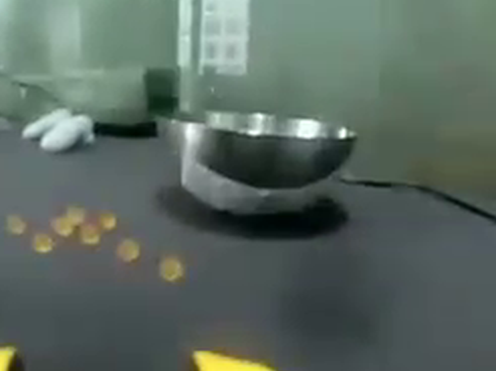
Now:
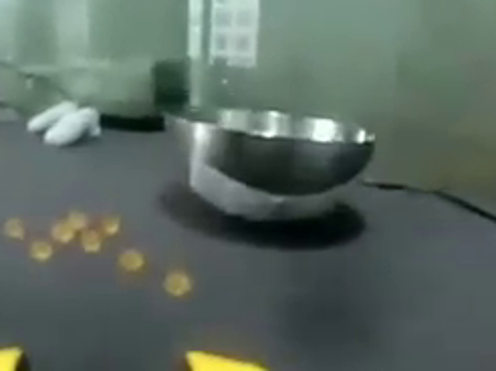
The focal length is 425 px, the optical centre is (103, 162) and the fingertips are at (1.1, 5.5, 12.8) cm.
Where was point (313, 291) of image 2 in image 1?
[303, 283]
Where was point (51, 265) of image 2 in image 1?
[52, 256]
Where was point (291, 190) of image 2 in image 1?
[276, 184]
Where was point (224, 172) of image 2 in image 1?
[214, 169]
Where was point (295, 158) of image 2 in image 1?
[280, 153]
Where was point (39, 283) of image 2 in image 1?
[42, 273]
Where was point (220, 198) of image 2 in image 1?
[210, 194]
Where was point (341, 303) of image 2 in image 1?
[336, 297]
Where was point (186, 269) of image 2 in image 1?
[180, 256]
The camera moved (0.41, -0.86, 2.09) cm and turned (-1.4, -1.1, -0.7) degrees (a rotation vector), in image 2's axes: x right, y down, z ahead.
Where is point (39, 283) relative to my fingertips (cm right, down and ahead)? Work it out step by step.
Match in image 1: (42, 273)
Lens distortion: small
With the camera's turn undone = (42, 273) rotated by (1.4, 1.1, 0.7) degrees = (49, 261)
Disparity in y = 261 - 283 = -22 px
Pixels from centre = 261 - 162 = 99 px
Depth = (focal length · move down - pixels from centre · move ahead) / disparity = (425 · (-0.86) - 99 · 2.09) / (-22) = (-365.5 - 206.91) / (-22) = -572.41 / (-22) = 26.0 cm
Right of the camera ≈ -4.1 cm
Down from the camera ≈ 7.7 cm
Offset = (right, down, depth) - fingertips = (-4.1, 7.7, 26.0) - (1.1, 5.5, 12.8) = (-5.2, 2.2, 13.2) cm
Between the fingers? no
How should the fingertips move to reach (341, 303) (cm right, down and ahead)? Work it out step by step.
Match in image 1: (336, 297)
Lens distortion: too large to triangulate
Estimated depth ≈ 23.2 cm
Right of the camera ≈ 15.3 cm
Down from the camera ≈ 9.1 cm
Offset = (right, down, depth) - fingertips = (15.3, 9.1, 23.2) - (1.1, 5.5, 12.8) = (14.2, 3.6, 10.4) cm
Between the fingers? no
